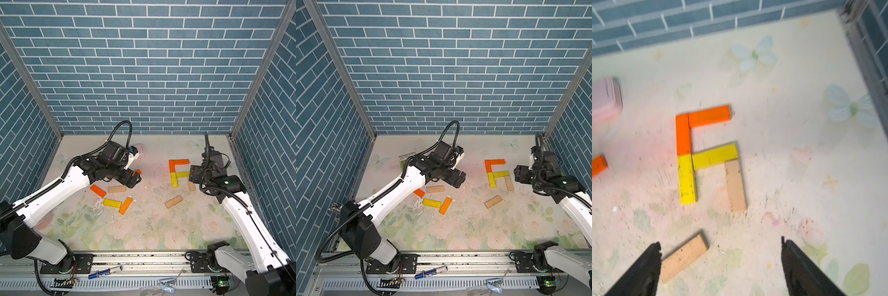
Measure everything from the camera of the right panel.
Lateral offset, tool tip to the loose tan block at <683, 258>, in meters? 0.06 m to the left
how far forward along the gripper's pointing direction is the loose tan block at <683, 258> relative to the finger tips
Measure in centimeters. 12 cm
